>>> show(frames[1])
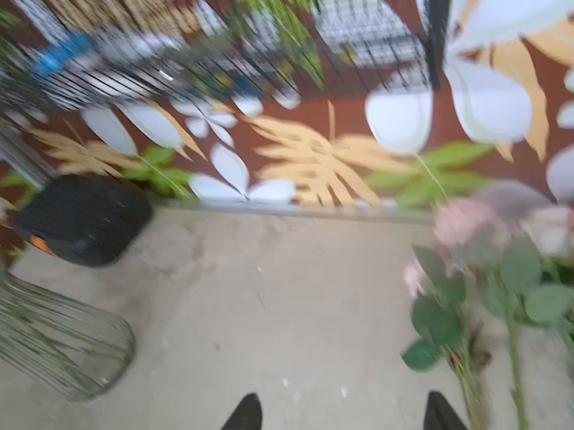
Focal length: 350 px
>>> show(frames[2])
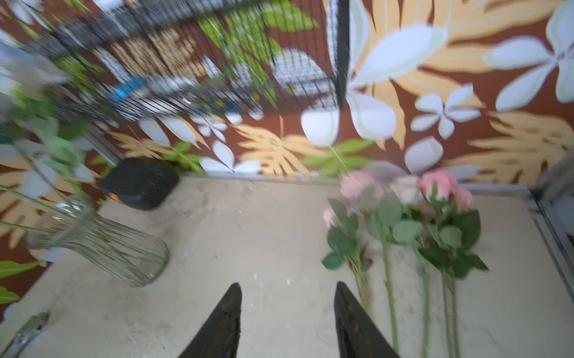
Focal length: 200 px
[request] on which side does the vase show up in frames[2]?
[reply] left
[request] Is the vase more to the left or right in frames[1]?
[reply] left
